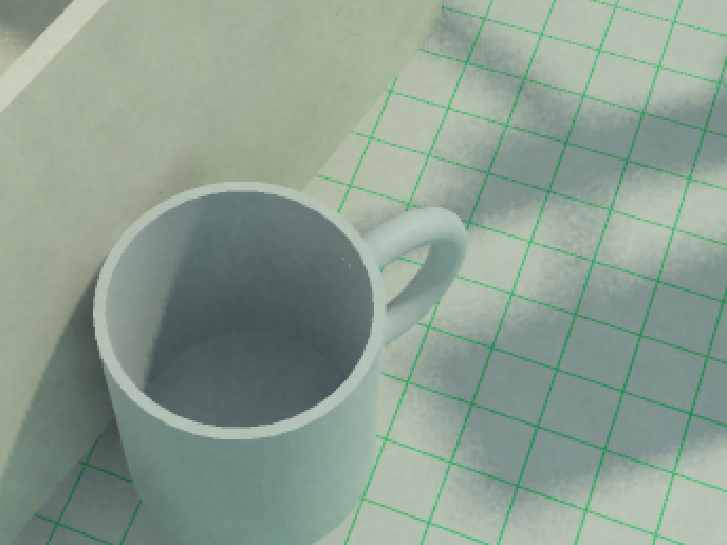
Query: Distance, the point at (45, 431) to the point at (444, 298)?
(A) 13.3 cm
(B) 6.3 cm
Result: (A) 13.3 cm
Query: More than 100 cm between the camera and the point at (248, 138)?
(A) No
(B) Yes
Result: (A) No
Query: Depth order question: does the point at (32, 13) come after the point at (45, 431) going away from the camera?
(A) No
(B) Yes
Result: (B) Yes
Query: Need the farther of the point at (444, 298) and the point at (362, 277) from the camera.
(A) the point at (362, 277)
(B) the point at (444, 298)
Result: (B) the point at (444, 298)
